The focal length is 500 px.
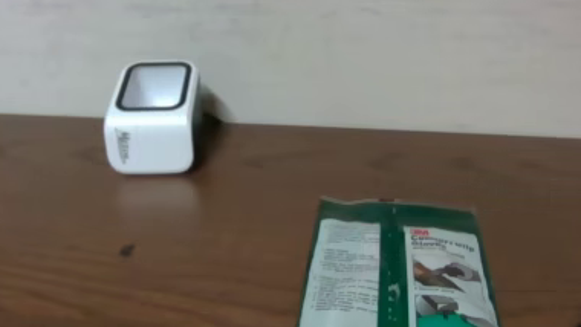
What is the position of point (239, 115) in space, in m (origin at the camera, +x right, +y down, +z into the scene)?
(-0.065, -0.061, 0.646)

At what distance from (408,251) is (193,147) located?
9.89 inches

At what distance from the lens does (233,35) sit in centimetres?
60.1

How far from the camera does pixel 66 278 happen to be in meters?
0.380

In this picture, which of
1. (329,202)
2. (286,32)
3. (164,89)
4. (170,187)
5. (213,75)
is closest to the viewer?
(329,202)

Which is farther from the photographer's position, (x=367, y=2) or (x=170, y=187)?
(x=367, y=2)

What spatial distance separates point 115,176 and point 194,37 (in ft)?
0.644

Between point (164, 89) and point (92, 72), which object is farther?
point (92, 72)

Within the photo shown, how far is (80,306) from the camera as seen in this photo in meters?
0.354

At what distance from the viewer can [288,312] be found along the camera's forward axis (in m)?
0.341

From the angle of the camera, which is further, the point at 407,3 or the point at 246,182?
the point at 407,3

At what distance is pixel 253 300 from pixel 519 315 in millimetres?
186

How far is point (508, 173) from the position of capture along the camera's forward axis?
0.515m

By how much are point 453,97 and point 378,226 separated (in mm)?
251

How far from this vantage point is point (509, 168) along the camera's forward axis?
0.522 meters

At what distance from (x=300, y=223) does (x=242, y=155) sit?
156mm

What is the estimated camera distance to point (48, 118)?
680 millimetres

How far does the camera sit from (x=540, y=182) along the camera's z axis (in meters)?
0.497

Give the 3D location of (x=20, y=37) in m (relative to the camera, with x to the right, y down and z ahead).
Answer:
(-0.340, -0.159, 0.645)

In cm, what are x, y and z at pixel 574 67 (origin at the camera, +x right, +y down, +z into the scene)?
(32.1, -10.8, 55.4)

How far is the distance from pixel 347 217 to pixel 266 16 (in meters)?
0.275

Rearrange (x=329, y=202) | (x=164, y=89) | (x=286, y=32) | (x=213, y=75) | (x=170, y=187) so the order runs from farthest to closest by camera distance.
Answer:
(x=213, y=75) > (x=286, y=32) > (x=164, y=89) > (x=170, y=187) > (x=329, y=202)

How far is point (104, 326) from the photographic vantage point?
0.334 meters
